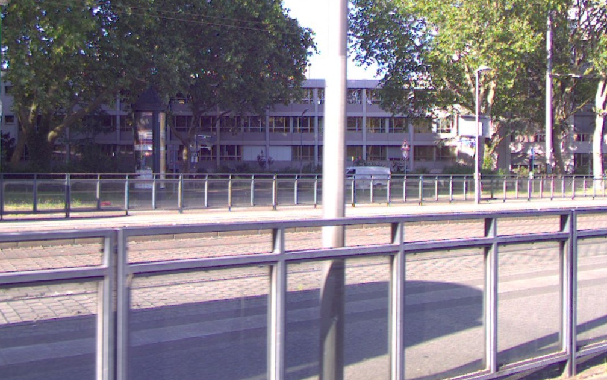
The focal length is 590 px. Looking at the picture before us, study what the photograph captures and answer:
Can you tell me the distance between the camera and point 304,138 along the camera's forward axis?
66881mm

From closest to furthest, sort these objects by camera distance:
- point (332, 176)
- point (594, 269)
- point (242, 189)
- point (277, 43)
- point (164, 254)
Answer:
point (332, 176), point (594, 269), point (164, 254), point (242, 189), point (277, 43)

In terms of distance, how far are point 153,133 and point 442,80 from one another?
30.0 m

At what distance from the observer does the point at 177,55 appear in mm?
26086

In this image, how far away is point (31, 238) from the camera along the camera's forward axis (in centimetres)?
1003

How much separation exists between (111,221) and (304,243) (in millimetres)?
3652

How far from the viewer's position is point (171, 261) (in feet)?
29.1

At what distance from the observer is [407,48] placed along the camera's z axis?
44.8 meters

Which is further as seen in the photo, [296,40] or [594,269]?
[296,40]

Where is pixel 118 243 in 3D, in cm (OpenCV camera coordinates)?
(-331, 93, 1033)

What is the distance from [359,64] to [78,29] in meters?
26.1

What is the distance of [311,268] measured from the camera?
8.75m

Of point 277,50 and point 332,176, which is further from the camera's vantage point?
point 277,50

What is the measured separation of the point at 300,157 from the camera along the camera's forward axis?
220 feet

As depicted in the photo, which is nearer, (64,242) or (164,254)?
(164,254)

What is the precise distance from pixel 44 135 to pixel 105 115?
39035mm

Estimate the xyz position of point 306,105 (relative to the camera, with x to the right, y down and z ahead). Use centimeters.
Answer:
(20, -912, 6697)

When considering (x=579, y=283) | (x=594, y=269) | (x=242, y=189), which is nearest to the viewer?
(x=579, y=283)

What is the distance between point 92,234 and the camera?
1068cm

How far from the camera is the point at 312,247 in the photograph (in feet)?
34.3

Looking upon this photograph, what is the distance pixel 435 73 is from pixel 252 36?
16.8m

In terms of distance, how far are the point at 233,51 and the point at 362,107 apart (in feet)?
124

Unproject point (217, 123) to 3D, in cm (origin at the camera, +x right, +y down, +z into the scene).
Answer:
(-966, -706, 6514)
